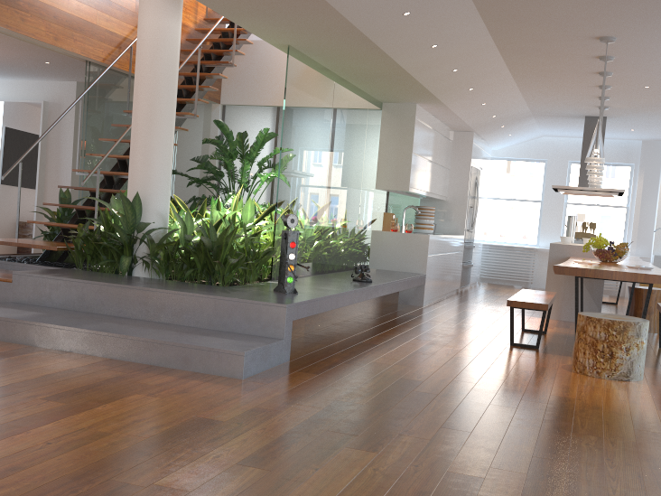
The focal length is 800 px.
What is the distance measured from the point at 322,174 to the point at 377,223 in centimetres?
218

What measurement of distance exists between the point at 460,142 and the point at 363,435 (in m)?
8.46

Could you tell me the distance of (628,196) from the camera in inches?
524

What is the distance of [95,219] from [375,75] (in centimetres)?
295

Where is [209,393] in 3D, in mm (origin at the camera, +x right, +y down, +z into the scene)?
(-608, 734, 4001)

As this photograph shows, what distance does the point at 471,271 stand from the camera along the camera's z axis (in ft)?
41.0

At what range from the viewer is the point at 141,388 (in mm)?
3991

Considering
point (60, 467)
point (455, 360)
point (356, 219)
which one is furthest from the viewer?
point (356, 219)

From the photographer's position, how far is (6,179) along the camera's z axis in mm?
10123

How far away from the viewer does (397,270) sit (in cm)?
917

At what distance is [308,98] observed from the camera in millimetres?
6934

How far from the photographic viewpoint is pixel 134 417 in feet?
11.2

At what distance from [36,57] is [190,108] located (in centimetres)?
169

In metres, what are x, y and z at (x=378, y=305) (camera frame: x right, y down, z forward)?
(0.50, 0.60, 8.33)

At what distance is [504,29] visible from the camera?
256 inches

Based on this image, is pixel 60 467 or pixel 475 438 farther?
pixel 475 438

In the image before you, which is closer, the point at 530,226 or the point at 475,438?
the point at 475,438

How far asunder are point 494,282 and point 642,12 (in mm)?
8448

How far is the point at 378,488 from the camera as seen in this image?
280 cm

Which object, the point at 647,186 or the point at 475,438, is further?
the point at 647,186

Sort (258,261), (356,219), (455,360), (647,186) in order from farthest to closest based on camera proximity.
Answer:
(647,186)
(356,219)
(258,261)
(455,360)

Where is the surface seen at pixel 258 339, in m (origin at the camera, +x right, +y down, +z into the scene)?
(-0.44, 0.56, 4.88)

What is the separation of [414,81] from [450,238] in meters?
3.10
